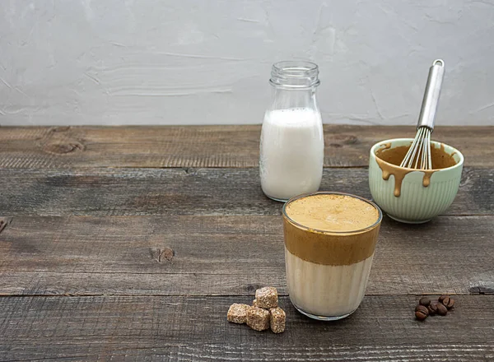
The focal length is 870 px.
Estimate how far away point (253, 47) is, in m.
1.30
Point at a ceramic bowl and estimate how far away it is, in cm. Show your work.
Position in the image: (413, 186)
Edges: (369, 183), (458, 187)
Size in pixels = √((458 − 369)² + (187 − 183)²) = 89 px
Actual size ≈ 8.9 cm
Distance from the camera = focal length × actual size ÷ size in pixels = 870 × 8.9 ÷ 89 = 87.0 cm
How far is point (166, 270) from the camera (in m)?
0.81
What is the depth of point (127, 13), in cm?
128.2
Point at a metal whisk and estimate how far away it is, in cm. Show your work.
Position in the image: (426, 121)
Edges: (415, 168), (440, 59)
Size in pixels = √((440 − 415)² + (168 − 59)²) = 112 px
Actual size ≈ 11.7 cm
Distance from the camera = focal length × actual size ÷ size in pixels = 870 × 11.7 ÷ 112 = 90.9 cm
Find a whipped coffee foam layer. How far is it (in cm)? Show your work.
Position in the image: (331, 229)
Edges: (283, 225), (378, 232)
Size in pixels = √((378 − 283)² + (232 − 225)²) = 95 px
Actual size ≈ 7.9 cm
Distance from the camera = focal length × actual size ÷ size in pixels = 870 × 7.9 ÷ 95 = 72.3 cm
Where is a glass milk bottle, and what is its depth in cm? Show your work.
Position in the image: (292, 133)
Edges: (287, 199), (295, 61)
Size in pixels = √((295 − 287)² + (199 − 61)²) = 138 px
Actual size ≈ 14.8 cm
Distance from the camera = focal length × actual size ÷ size in pixels = 870 × 14.8 ÷ 138 = 93.3 cm
